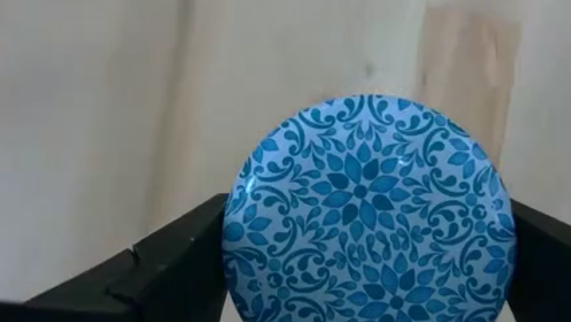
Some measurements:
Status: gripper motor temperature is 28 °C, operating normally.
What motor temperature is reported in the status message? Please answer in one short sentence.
The reported motor temperature is 28 °C.

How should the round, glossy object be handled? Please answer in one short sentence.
It should be held gently but securely by its sides to avoid dropping it or scratching its surface.

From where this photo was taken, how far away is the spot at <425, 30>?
19.1 cm.

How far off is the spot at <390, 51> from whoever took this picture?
19.2 cm.

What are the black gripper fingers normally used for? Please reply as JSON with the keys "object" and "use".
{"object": "black gripper fingers", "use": "grasping and holding objects"}

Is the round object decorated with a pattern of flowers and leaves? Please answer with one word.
Yes

